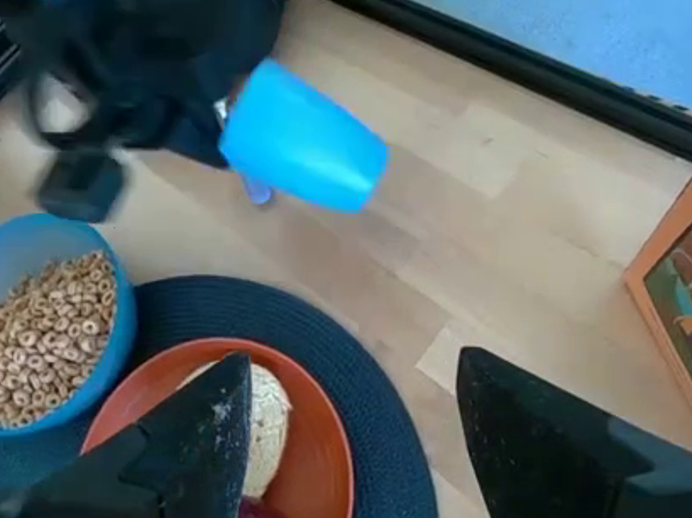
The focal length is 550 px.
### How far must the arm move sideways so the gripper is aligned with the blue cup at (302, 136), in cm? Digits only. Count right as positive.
-1.2

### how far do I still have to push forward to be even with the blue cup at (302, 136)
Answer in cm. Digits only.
27.3

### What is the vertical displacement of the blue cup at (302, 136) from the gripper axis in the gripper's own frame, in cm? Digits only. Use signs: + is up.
+2.1

